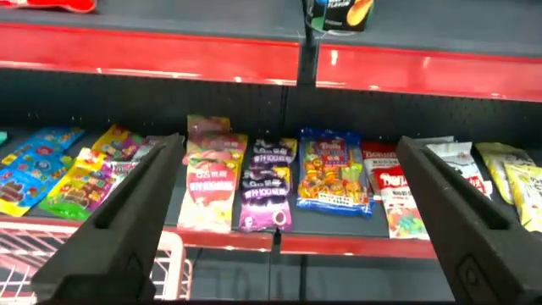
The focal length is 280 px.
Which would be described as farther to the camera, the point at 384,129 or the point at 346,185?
the point at 384,129

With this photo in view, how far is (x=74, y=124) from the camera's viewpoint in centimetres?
81.1

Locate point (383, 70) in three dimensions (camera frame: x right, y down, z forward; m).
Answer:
(0.110, -0.084, 0.271)

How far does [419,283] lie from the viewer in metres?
0.948

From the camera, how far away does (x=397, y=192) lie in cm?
62.3

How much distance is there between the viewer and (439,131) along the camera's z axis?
2.498 ft

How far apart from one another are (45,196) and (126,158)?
0.716ft

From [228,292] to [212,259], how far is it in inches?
4.59

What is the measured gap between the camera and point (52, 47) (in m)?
0.279

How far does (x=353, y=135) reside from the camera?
740mm

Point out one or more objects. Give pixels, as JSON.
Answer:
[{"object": "cart", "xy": [34, 254]}]

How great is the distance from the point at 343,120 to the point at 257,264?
552 mm

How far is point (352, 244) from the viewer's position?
0.596 m

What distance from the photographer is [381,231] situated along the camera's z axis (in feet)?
1.963

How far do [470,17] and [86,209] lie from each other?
0.770 meters

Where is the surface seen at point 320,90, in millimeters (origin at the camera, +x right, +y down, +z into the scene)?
(121, -162, 683)

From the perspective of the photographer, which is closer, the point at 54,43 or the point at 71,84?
the point at 54,43

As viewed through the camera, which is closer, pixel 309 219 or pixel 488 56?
pixel 488 56
